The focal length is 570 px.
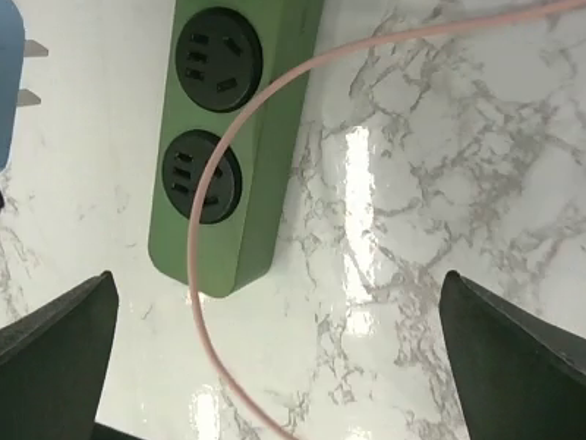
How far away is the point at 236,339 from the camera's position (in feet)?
0.892

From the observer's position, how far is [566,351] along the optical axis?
0.095 m

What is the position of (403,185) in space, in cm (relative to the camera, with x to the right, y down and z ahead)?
(4.1, -1.3, 21.6)

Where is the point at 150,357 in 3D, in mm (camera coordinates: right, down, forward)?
(-75, 72, 302)

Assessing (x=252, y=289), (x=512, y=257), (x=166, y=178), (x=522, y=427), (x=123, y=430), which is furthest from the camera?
(x=123, y=430)

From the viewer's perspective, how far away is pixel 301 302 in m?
0.250

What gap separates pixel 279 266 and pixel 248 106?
8.1cm

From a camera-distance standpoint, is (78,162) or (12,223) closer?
(78,162)

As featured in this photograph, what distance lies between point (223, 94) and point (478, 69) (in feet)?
0.291

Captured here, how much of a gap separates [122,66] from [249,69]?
0.307 ft

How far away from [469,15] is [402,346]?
0.128 m

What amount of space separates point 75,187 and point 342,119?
15.4 centimetres

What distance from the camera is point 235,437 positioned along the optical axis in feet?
0.946

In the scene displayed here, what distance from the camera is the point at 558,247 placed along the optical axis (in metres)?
0.196

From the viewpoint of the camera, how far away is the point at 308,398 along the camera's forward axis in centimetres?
26.1

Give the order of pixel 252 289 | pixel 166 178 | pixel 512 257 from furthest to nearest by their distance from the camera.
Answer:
pixel 252 289 > pixel 166 178 > pixel 512 257

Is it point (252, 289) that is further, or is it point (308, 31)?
point (252, 289)

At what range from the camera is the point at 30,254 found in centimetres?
32.7

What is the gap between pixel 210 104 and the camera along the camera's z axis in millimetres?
209

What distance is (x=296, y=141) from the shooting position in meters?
0.232

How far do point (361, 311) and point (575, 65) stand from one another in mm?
120

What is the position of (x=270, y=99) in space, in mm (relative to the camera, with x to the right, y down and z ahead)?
(-8, -44, 206)

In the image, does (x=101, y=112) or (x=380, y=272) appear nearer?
(x=380, y=272)
